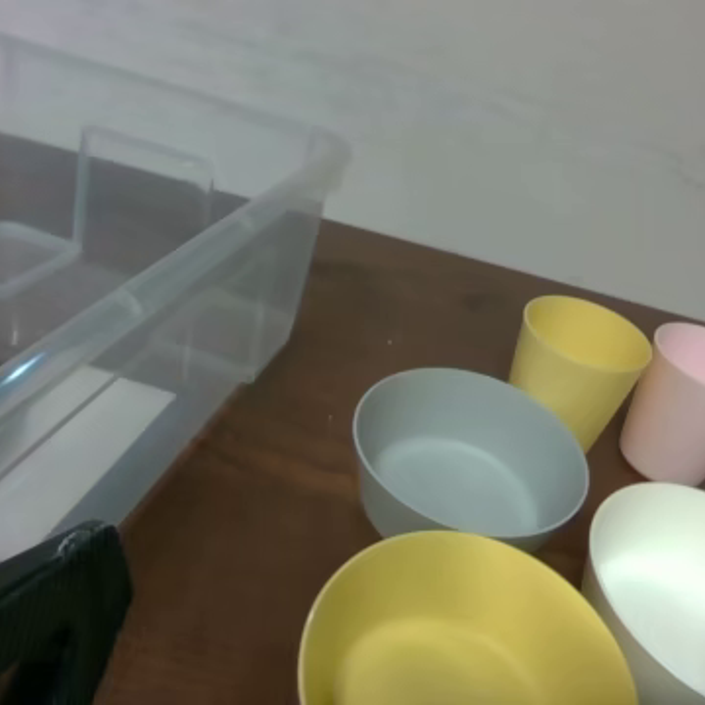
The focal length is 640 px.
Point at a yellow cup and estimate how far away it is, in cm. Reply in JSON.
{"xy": [594, 371], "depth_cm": 33.4}
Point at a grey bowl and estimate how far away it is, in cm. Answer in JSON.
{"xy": [472, 457], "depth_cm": 36.8}
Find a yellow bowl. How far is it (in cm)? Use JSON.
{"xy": [447, 625], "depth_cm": 27.0}
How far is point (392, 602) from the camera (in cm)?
26.0
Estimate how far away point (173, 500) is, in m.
0.300
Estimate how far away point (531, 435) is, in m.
0.353
